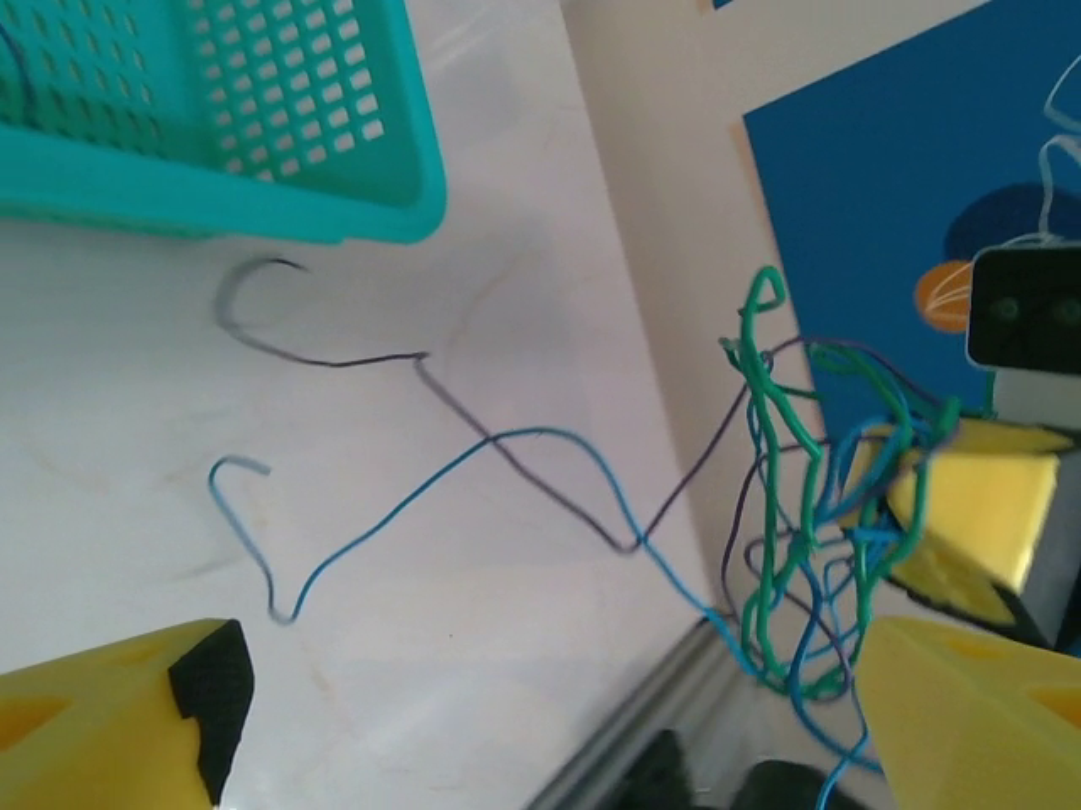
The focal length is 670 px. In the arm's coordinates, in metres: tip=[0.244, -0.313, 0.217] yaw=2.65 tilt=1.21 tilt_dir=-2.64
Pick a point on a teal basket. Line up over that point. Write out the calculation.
Teal basket: pixel (174, 117)
Where the gripper would land: (5, 693)
Offset right in the picture ≈ -0.010 m, after correcting for the viewing angle (in raw pixels, the point is right of the landing spot)
Offset up in the picture ≈ 0.223 m
Picture right, in the arm's axes = (cos(yaw), sin(yaw)) = (cos(2.65), sin(2.65)) = (-0.882, 0.472)
Picture up, in the arm's axes = (-sin(yaw), cos(yaw)) = (-0.472, -0.882)
Move = offset right × picture right + offset up × picture up = -0.010 × (-0.882, 0.472) + 0.223 × (-0.472, -0.882) = (-0.096, -0.201) m
New position = tip + move = (0.244, -0.313) + (-0.096, -0.201) = (0.148, -0.514) m
Distance to move = √((-0.096)² + (-0.201)²) = 0.223 m
Already lined up (within 0.02 m)? 0.223 ≥ 0.02, so no
